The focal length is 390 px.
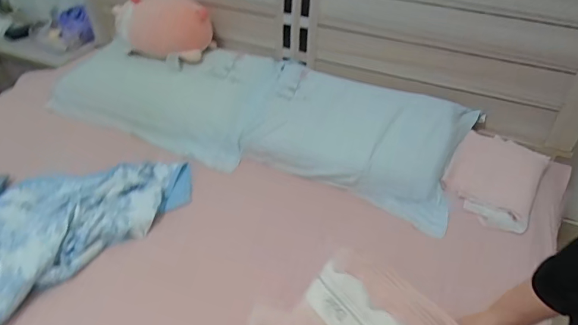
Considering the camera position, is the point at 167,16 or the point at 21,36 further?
the point at 21,36

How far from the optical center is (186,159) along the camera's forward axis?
124.3 cm

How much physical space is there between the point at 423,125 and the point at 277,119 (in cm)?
45.7

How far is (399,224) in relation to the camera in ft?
3.358

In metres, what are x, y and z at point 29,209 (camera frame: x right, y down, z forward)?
(-0.663, 0.122, 1.073)

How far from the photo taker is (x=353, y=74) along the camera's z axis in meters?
1.364

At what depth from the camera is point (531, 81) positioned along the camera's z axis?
1.106 metres

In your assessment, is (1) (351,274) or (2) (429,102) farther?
(2) (429,102)

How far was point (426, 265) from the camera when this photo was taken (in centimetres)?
100.7

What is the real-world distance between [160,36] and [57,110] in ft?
1.334

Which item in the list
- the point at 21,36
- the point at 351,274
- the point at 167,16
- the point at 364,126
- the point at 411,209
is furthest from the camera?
the point at 21,36

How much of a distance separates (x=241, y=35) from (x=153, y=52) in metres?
0.306

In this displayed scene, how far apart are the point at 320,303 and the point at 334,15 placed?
39.71 inches

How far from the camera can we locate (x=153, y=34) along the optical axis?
135.9 cm

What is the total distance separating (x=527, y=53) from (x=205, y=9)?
102.6 centimetres

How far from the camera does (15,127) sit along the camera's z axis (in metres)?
1.316

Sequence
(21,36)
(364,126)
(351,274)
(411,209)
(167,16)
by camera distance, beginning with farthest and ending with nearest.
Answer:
(21,36) > (167,16) > (364,126) > (411,209) > (351,274)

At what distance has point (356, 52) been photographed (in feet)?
4.242

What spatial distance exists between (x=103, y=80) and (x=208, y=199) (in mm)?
548

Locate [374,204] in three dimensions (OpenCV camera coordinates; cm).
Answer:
(23.8, 11.5, 106.1)

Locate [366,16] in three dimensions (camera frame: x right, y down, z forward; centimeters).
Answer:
(25.6, -47.7, 126.8)

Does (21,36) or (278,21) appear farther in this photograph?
(21,36)

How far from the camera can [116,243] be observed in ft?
3.304
